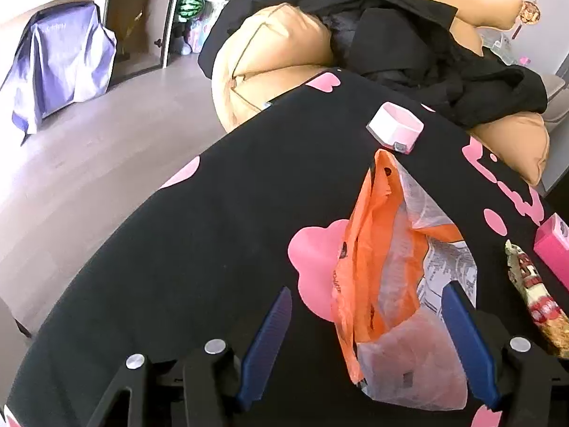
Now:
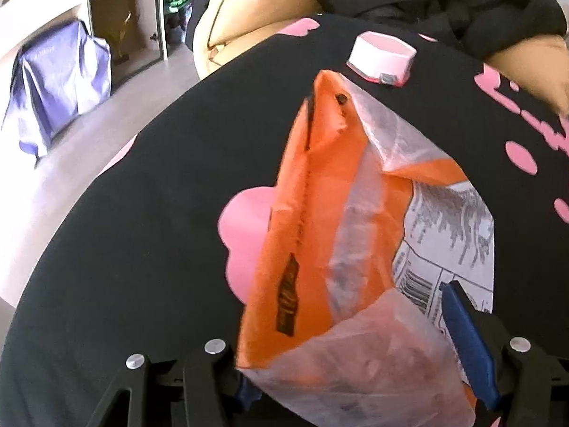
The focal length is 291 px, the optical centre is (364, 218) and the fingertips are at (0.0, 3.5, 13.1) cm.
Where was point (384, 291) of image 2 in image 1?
[416, 310]
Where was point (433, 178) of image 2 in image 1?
[443, 237]
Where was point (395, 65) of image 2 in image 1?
[407, 136]
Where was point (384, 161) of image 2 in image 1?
[414, 221]
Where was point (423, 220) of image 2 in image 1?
[434, 265]
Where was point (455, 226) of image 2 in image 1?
[453, 271]
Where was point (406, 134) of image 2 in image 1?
[430, 204]
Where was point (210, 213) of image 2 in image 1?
[278, 241]
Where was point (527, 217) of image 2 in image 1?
[498, 270]
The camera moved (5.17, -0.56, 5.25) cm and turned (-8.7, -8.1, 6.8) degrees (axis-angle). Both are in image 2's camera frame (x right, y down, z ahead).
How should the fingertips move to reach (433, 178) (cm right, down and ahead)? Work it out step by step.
Match in image 1: (443, 237)
Lens distortion: small
With the camera's turn undone = (443, 237) rotated by (8.7, 8.1, -6.8) degrees = (489, 180)
Disparity in x = 489 - 433 = 56 px
Pixels from centre = 489 - 364 = 125 px
Depth = (focal length * move right - pixels from centre * move ahead) / disparity = (291 * 5.17 - 125 * 5.25) / 56 = (1504.47 - 656.25) / 56 = 848.22 / 56 = 15.1 cm
Right of the camera = (x - centre x) * depth / focal length = (433 - 364) * 15.1 / 291 = 3.6 cm
Down from the camera = (y - centre y) * depth / focal length = (178 - 218) * 15.1 / 291 = -2.1 cm
Offset = (right, down, depth) - fingertips = (3.6, -2.1, 15.1) - (0.0, 3.5, 13.1) = (3.6, -5.6, 2.0) cm
Between the fingers? no
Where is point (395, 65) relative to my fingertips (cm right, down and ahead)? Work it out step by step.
Match in image 1: (407, 136)
Lens distortion: noticeable, but triangulation still works here
With the camera's turn undone = (407, 136) rotated by (8.7, 8.1, -6.8) degrees = (440, 75)
Disparity in x = 440 - 395 = 45 px
Pixels from centre = 440 - 364 = 76 px
Depth = (focal length * move right - pixels from centre * move ahead) / disparity = (291 * 5.17 - 76 * 5.25) / 45 = (1504.47 - 399) / 45 = 1105.47 / 45 = 24.6 cm
Right of the camera: about 2.9 cm
Down from the camera: about -14.4 cm
Offset = (right, down, depth) - fingertips = (2.9, -14.4, 24.6) - (0.0, 3.5, 13.1) = (2.9, -17.9, 11.5) cm
Between the fingers? no
